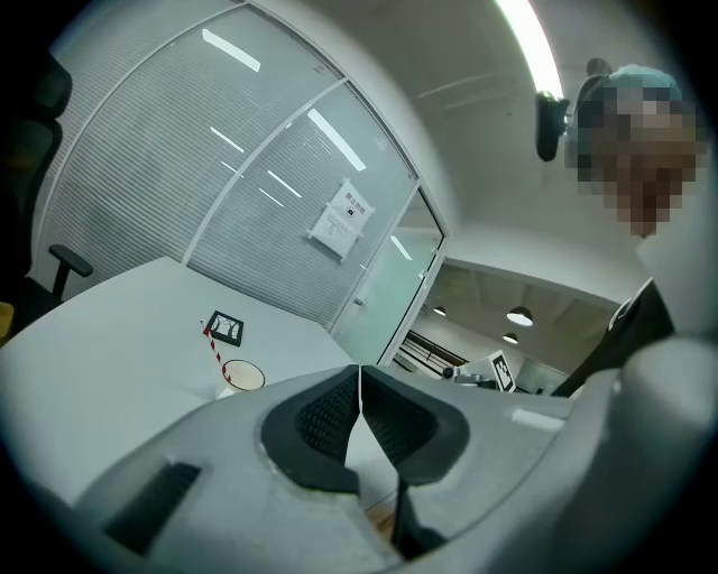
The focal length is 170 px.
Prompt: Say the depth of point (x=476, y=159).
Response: ~184 cm.

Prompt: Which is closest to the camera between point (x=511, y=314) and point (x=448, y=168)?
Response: Point (x=448, y=168).

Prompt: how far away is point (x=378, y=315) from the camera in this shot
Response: ~181 cm.

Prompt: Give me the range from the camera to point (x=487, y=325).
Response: ~502 cm.

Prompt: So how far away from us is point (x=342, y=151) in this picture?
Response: ~99 cm.

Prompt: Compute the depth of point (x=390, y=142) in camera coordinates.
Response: ~119 cm.

